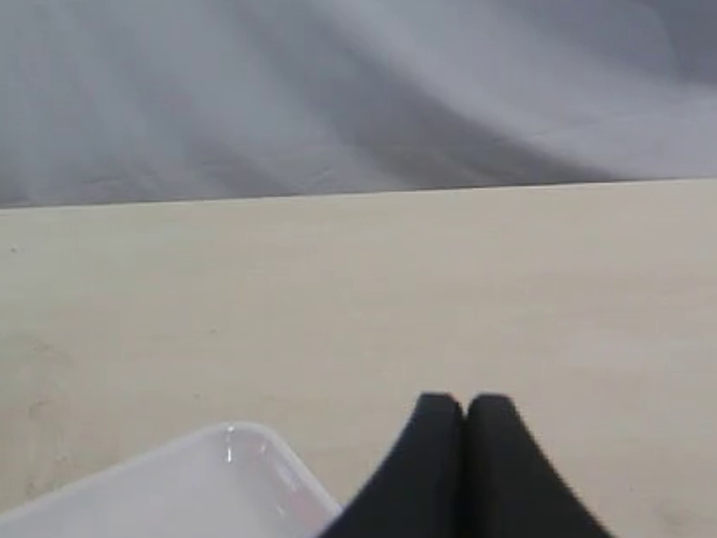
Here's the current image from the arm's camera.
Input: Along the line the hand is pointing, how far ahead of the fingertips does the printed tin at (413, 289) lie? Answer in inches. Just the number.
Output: Not in view
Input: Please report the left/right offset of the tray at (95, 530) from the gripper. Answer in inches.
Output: left 6.2
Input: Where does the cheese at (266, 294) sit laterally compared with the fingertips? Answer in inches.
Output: Not visible
